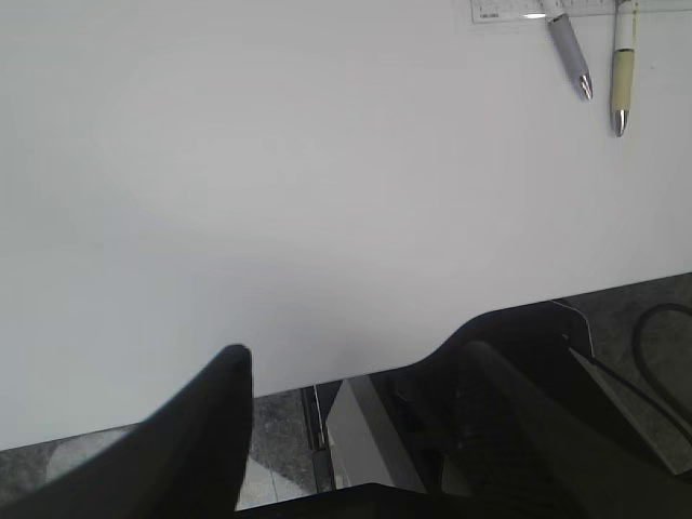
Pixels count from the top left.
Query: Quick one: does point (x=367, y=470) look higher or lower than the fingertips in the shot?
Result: Point (x=367, y=470) is lower in the shot.
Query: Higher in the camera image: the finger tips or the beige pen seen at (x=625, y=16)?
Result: In the camera image, the beige pen seen at (x=625, y=16) appears higher than the finger tips.
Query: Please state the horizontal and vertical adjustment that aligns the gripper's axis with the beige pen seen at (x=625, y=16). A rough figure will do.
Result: It's 18cm to the right and 8cm up.
